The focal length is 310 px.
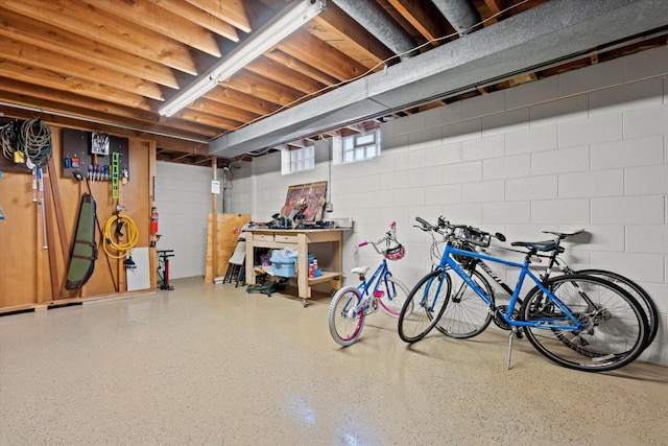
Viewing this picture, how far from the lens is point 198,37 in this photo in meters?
2.62

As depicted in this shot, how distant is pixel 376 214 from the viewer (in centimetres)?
420

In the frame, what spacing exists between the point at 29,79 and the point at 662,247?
5778mm

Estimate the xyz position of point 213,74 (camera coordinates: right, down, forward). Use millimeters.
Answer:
(-1130, -1390, 2943)

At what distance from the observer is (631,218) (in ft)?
8.18

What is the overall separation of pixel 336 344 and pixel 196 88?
9.44 feet

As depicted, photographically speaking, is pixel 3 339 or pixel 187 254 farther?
pixel 187 254

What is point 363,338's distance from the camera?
9.70 feet

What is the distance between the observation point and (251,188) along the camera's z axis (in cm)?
622

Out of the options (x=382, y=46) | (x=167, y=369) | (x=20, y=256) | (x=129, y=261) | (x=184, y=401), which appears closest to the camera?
(x=184, y=401)

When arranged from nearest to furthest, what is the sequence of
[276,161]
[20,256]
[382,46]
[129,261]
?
[382,46]
[20,256]
[129,261]
[276,161]

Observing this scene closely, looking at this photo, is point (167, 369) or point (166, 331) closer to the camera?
point (167, 369)

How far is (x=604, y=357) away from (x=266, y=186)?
5.13 meters

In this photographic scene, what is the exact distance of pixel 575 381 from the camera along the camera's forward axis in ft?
7.18

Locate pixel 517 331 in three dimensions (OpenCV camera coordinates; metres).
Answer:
(1.50, 0.89, 2.57)

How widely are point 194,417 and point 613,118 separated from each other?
3730 mm

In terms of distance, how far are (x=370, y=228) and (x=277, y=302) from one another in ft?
5.31

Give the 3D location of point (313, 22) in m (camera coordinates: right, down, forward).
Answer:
(-0.15, -1.49, 2.33)

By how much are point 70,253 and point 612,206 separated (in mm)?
6148

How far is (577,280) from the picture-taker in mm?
2482

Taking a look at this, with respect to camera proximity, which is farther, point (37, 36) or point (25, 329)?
point (25, 329)

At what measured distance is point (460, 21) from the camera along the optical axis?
7.29 feet

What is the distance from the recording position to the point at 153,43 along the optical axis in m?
2.73
